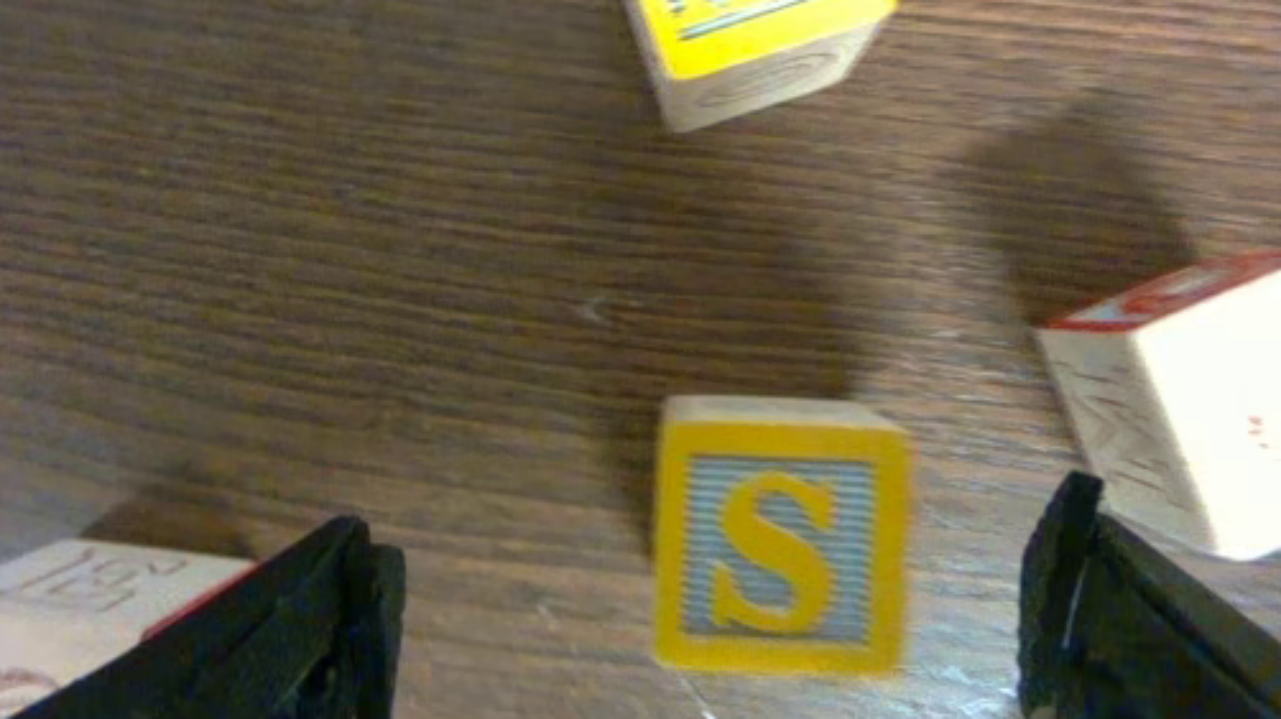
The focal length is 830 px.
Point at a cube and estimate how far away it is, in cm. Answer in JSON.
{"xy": [782, 467], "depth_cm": 9.8}
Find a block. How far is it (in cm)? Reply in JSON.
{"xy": [1251, 421], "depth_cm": 9.8}
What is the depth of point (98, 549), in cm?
12.5
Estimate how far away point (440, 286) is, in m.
0.13
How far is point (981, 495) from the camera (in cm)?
12.9
